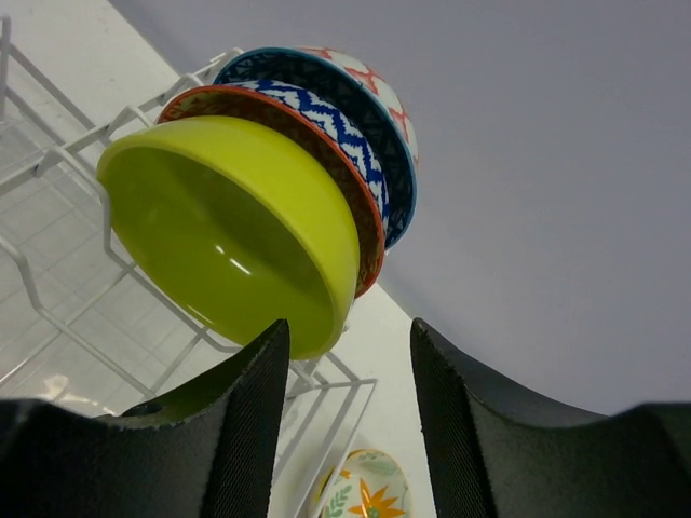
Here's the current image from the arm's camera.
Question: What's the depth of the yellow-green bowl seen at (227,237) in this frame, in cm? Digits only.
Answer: 21.2

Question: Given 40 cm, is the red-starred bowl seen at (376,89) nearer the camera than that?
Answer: Yes

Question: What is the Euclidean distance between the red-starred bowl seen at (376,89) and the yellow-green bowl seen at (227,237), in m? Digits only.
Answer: 0.101

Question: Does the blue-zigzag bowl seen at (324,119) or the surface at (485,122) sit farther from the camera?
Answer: surface at (485,122)

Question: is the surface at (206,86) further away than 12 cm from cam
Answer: Yes

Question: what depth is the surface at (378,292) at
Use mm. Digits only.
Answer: 618

